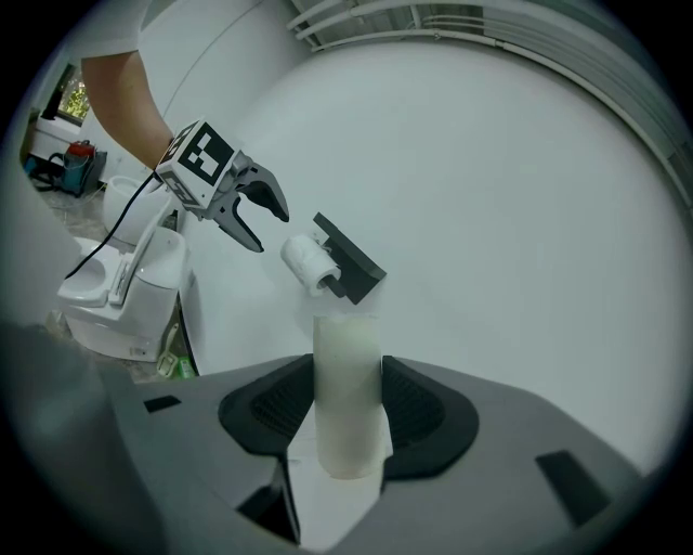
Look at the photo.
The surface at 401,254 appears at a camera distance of 333 mm.
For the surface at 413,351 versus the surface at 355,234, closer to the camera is the surface at 413,351.
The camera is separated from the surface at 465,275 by 276 mm.
